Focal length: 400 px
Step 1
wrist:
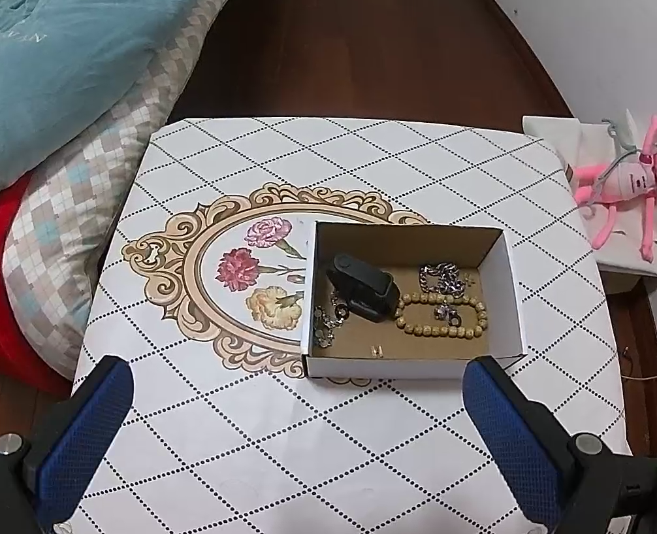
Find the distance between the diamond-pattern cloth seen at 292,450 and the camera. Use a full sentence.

The diamond-pattern cloth seen at 292,450 lies at roughly 313 mm from the camera.

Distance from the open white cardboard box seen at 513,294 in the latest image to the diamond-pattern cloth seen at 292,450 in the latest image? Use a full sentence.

The open white cardboard box seen at 513,294 in the latest image lies at a distance from the diamond-pattern cloth seen at 292,450 in the latest image of about 226 mm.

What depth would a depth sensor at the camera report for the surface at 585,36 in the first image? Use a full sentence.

The surface at 585,36 in the first image has a depth from the camera of 888 mm.

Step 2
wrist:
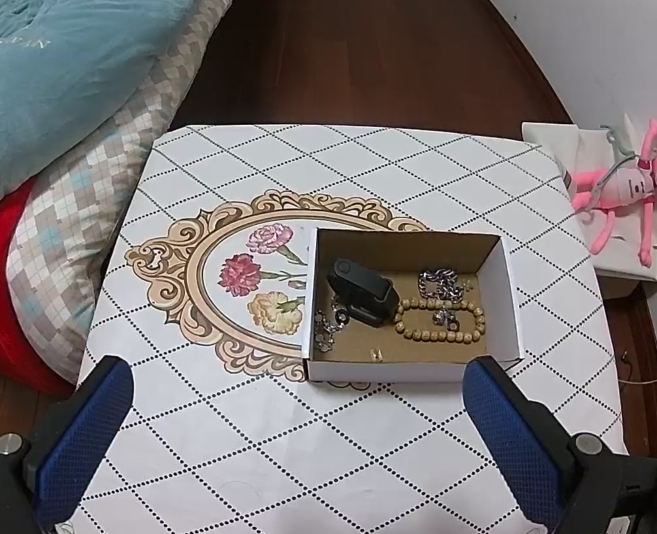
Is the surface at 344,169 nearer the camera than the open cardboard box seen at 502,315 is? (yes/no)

no

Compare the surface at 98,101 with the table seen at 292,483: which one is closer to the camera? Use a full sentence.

Of the surface at 98,101 and the table seen at 292,483, the shallower in depth is the table seen at 292,483.

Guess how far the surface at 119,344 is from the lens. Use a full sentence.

The surface at 119,344 appears at a camera distance of 356 mm.

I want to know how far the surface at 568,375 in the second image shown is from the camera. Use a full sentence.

Measured from the camera, the surface at 568,375 in the second image shown is 350 mm away.

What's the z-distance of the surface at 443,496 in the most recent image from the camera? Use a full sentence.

The estimated depth of the surface at 443,496 in the most recent image from the camera is 300 mm.

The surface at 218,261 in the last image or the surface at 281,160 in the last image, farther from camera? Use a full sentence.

Comparing the surface at 281,160 in the last image and the surface at 218,261 in the last image, the more distant object is the surface at 281,160 in the last image.

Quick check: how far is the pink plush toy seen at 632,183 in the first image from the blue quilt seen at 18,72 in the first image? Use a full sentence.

The segment joining the pink plush toy seen at 632,183 in the first image and the blue quilt seen at 18,72 in the first image has a length of 1115 mm.

